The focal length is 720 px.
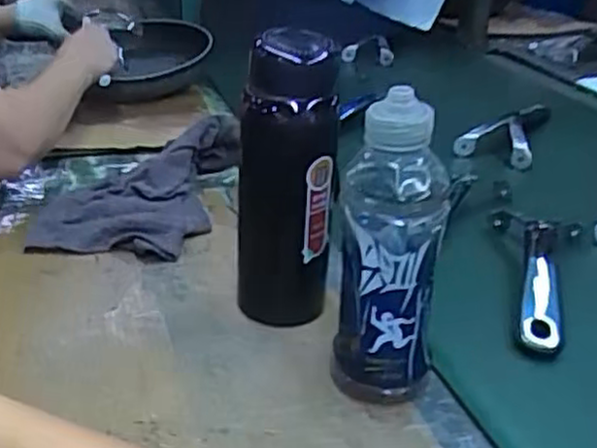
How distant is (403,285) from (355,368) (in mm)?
79

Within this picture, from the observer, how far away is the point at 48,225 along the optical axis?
0.753 metres

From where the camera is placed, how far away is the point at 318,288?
2.028 feet

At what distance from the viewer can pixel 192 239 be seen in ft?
2.398

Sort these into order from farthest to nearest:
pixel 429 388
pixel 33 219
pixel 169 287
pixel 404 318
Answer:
pixel 33 219, pixel 169 287, pixel 429 388, pixel 404 318

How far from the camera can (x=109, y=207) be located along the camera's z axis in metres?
0.763

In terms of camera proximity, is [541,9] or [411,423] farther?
[541,9]

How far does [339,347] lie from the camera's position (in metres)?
0.558

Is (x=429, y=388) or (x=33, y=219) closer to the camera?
(x=429, y=388)

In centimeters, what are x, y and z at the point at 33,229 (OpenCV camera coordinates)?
(-29.3, 0.7, 75.1)

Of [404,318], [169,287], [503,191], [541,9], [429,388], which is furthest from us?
[541,9]

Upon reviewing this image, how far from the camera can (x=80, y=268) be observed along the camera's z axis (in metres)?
0.690

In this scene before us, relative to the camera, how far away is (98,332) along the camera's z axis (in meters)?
0.607

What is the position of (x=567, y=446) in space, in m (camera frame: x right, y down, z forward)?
(0.187, 0.160, 0.579)

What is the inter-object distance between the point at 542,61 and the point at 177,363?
3.350 ft

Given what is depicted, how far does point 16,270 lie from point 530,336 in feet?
1.519

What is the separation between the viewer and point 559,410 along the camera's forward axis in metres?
0.605

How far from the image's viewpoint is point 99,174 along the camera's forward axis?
86.3cm

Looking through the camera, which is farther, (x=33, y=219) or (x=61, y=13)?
(x=61, y=13)

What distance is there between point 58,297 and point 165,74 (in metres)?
0.491

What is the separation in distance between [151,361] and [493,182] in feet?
1.481

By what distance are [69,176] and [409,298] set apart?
1.604 feet

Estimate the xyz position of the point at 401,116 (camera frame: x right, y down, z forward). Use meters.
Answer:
(0.060, -0.067, 0.464)
